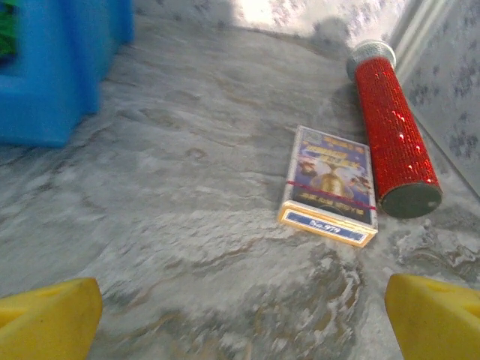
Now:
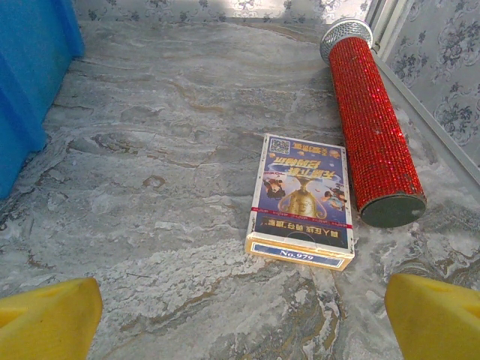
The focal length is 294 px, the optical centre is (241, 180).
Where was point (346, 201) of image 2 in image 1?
[370, 188]
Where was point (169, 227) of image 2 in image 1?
[209, 191]
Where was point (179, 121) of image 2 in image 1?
[218, 107]
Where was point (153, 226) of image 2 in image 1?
[195, 189]
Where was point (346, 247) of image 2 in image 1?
[370, 223]
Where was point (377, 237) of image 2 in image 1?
[394, 225]
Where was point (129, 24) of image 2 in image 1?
[172, 22]
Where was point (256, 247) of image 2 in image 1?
[290, 215]
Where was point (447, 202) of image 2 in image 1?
[456, 206]
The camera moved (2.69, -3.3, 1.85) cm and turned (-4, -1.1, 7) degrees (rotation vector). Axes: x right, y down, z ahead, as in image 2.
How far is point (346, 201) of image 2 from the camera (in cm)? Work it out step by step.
Same point in image 1: (370, 188)
Lens distortion: small
With the camera's turn undone = (370, 188) rotated by (4, 1.1, -7) degrees = (376, 151)
Shift in y = 151 - 201 = -50 px
Pixels from centre = 151 - 180 = -29 px
Depth = (focal length × move down - pixels from centre × move ahead) / shift = (294 × (-3.3) - (-29) × 1.85) / (-50) = (-970.2 - (-53.65)) / (-50) = -916.55 / (-50) = 18.3 cm
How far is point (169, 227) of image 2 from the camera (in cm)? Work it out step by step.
Same point in image 1: (209, 191)
Lens distortion: small
With the camera's turn undone = (209, 191) rotated by (4, 1.1, -7) degrees = (215, 174)
Shift in y = 174 - 227 = -53 px
Pixels from centre = 174 - 180 = -6 px
Depth = (focal length × move down - pixels from centre × move ahead) / shift = (294 × (-3.3) - (-6) × 1.85) / (-53) = (-970.2 - (-11.1)) / (-53) = -959.1 / (-53) = 18.1 cm
